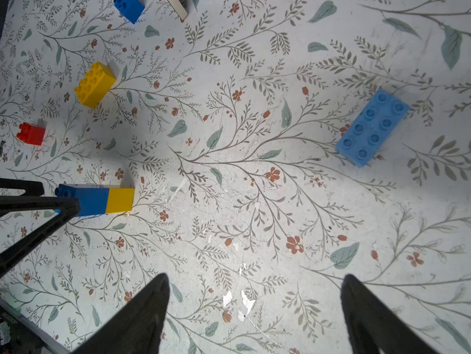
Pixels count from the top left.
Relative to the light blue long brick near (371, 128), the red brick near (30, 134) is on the left in the image.
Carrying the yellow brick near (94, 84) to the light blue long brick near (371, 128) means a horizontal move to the right in the frame.
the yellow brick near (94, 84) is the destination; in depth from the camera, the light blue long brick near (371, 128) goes farther
